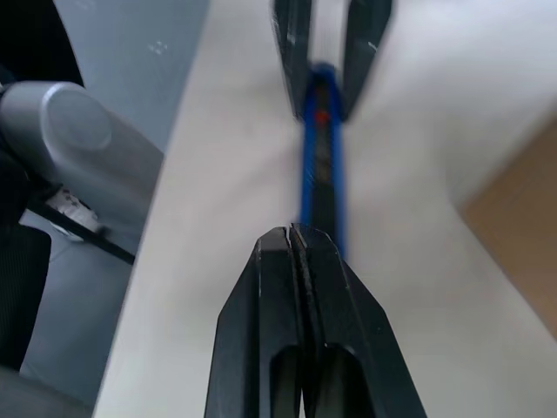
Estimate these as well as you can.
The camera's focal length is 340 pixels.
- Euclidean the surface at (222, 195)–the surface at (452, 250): 8.2 cm
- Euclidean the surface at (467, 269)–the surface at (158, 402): 10.2 cm
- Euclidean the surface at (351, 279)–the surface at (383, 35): 9.8 cm
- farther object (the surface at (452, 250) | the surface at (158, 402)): the surface at (452, 250)
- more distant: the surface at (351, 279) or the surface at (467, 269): the surface at (467, 269)
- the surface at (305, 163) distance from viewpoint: 12.2 cm
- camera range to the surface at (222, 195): 12.5 cm
